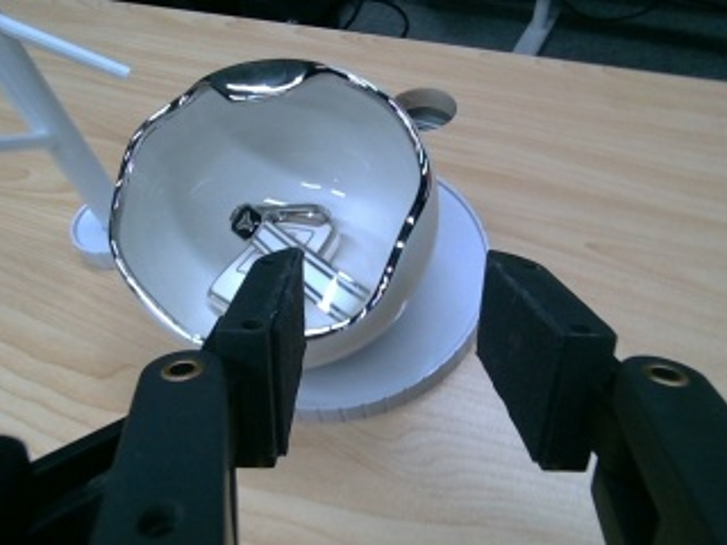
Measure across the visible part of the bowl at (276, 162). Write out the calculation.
Actual size: about 13.3 cm
Opposite edges: (119, 179), (434, 237)
Size in the image = sqrt((434 - 119)^2 + (237 - 179)^2) = 320 px
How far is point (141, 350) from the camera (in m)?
0.267
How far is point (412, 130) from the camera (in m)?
0.193
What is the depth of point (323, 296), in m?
0.201
